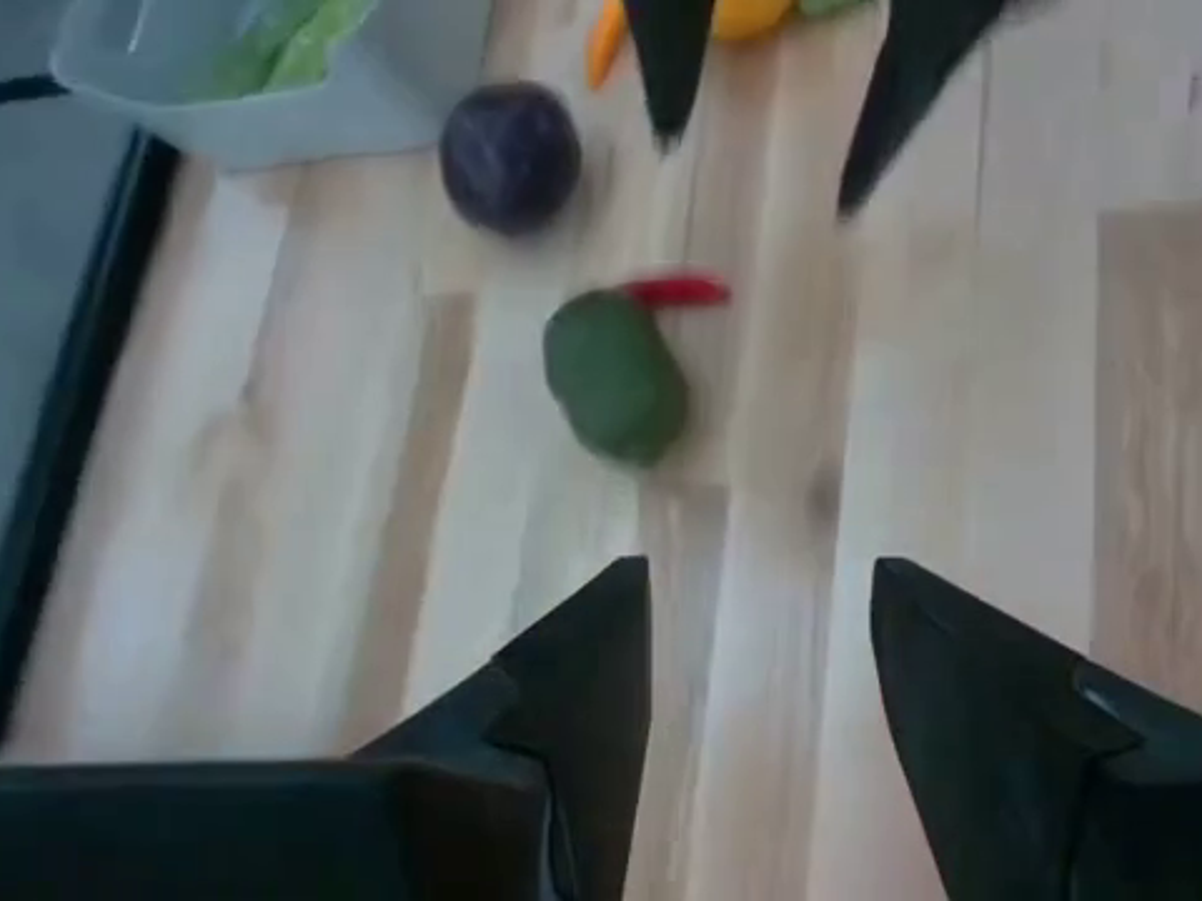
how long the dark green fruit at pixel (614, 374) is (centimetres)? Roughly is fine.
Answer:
approximately 7 centimetres
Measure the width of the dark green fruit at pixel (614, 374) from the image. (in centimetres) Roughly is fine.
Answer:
approximately 5 centimetres
